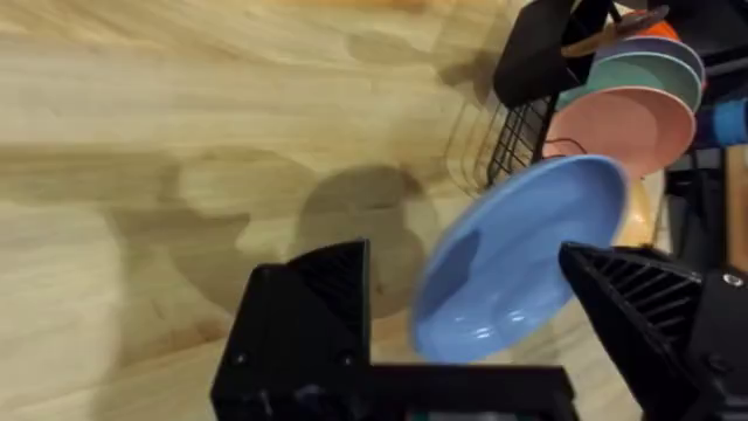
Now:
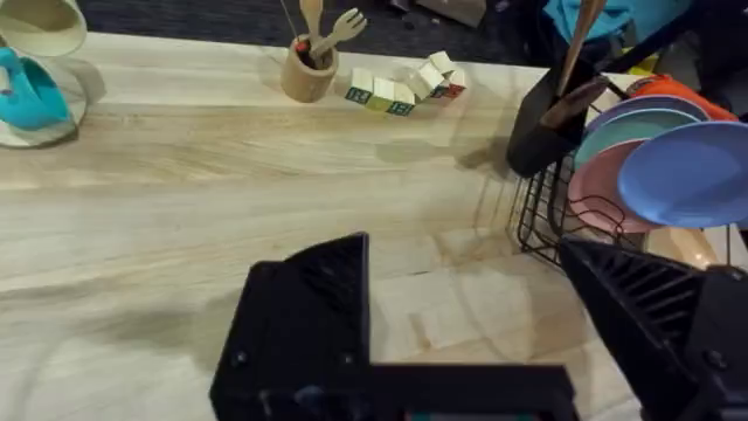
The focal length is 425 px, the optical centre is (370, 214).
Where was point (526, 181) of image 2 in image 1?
[504, 111]
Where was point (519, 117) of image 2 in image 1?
[514, 33]
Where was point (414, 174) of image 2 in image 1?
[388, 83]
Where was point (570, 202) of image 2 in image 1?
[544, 143]
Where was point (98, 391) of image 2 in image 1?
out of view
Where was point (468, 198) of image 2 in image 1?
[442, 122]
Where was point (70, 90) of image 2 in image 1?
out of view
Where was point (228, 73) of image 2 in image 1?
out of view
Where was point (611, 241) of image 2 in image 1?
hidden
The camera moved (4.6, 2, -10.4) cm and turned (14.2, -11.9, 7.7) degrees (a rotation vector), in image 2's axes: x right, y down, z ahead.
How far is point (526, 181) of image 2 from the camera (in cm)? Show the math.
In image 1: (504, 111)
Lens distortion: small
With the camera's turn undone = (504, 111) rotated by (-14.2, 11.9, -7.7) degrees = (593, 190)
Parallax in x = 593 - 526 = 67 px
Pixels from centre = 593 - 370 = 223 px
Depth = (focal length * move right - pixels from centre * move ahead) / parallax = (425 * 4.6 - 223 * (-10.4)) / 67 = (1955 - (-2319.2)) / 67 = 4274.2 / 67 = 63.8 cm
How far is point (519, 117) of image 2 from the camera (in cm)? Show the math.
In image 1: (514, 33)
Lens distortion: small
With the camera's turn undone = (514, 33) rotated by (-14.2, 11.9, -7.7) degrees = (585, 114)
Parallax in x = 585 - 519 = 66 px
Pixels from centre = 585 - 370 = 215 px
Depth = (focal length * move right - pixels from centre * move ahead) / parallax = (425 * 4.6 - 215 * (-10.4)) / 66 = (1955 - (-2236)) / 66 = 4191 / 66 = 63.5 cm
